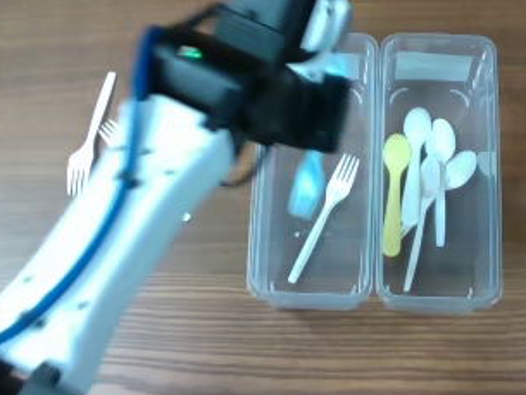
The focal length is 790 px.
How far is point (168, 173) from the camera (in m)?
0.458
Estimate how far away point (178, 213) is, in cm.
48.4
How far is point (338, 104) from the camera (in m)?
0.648
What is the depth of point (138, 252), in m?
0.453
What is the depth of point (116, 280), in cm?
44.0
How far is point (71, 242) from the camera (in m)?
0.436
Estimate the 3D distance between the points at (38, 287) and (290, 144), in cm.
28.4
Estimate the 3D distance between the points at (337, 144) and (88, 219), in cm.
26.2
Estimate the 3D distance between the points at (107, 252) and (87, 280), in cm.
1.9
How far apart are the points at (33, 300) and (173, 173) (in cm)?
10.4
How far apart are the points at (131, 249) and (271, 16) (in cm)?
19.3
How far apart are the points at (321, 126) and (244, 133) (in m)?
0.147
